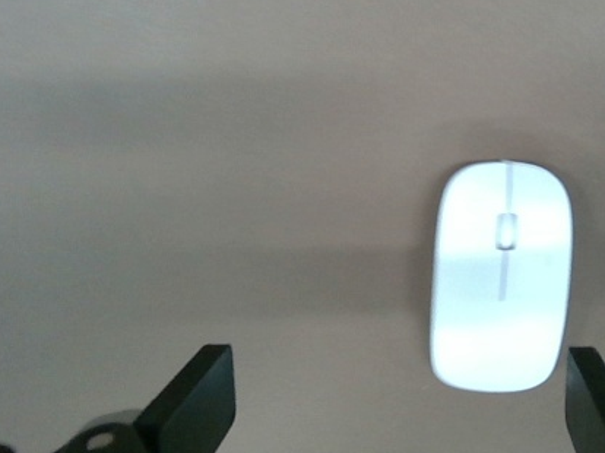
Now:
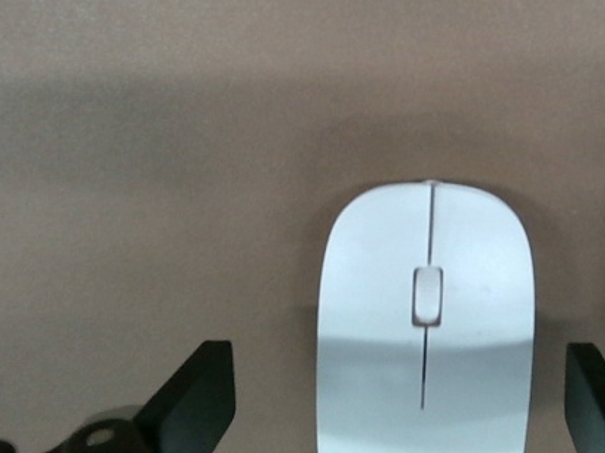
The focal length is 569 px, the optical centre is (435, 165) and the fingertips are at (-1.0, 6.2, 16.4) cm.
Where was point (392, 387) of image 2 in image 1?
[483, 287]
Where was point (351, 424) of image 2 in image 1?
[457, 311]
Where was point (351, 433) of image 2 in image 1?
[456, 317]
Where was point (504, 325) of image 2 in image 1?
[553, 250]
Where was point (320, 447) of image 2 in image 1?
[436, 327]
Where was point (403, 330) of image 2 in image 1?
[490, 252]
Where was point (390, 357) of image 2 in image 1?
[482, 268]
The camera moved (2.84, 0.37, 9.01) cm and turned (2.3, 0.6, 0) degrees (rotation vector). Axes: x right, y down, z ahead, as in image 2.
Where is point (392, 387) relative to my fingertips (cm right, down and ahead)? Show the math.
Same point in image 1: (483, 287)
Lens distortion: small
Corrected for the turn = (483, 287) rotated by (-2.3, -0.6, 0) degrees = (477, 311)
Shift in x = 477 - 392 = 85 px
Pixels from centre = 477 - 435 = 42 px
Depth = (focal length * move right - pixels from centre * move ahead) / shift = (569 * 2.84 - 42 * 9.01) / 85 = (1615.96 - 378.42) / 85 = 1237.54 / 85 = 14.6 cm
Right of the camera = (x - centre x) * depth / focal length = (392 - 435) * 14.6 / 569 = -1.1 cm
Down from the camera = (y - centre y) * depth / focal length = (387 - 165) * 14.6 / 569 = 5.7 cm
From the fingertips = (right, down, depth) - fingertips = (-1.1, 5.7, 14.6) - (-1.0, 6.2, 16.4) = (-0.1, -0.5, -1.8) cm
Would the fingertips close on that exact spot? yes
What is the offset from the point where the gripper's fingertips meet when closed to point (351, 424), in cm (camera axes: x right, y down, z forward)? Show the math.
Same point in image 1: (457, 311)
Lens distortion: small
Corrected for the turn = (457, 311) rotated by (-2.3, -0.6, 0) degrees = (451, 336)
Shift in x = 451 - 351 = 100 px
Pixels from centre = 451 - 435 = 16 px
Depth = (focal length * move right - pixels from centre * move ahead) / shift = (569 * 2.84 - 16 * 9.01) / 100 = (1615.96 - 144.16) / 100 = 1471.8 / 100 = 14.7 cm
Right of the camera = (x - centre x) * depth / focal length = (351 - 435) * 14.7 / 569 = -2.2 cm
Down from the camera = (y - centre y) * depth / focal length = (424 - 165) * 14.7 / 569 = 6.7 cm
From the fingertips = (right, down, depth) - fingertips = (-2.2, 6.7, 14.7) - (-1.0, 6.2, 16.4) = (-1.2, 0.5, -1.7) cm
Would the fingertips close on that exact spot? yes
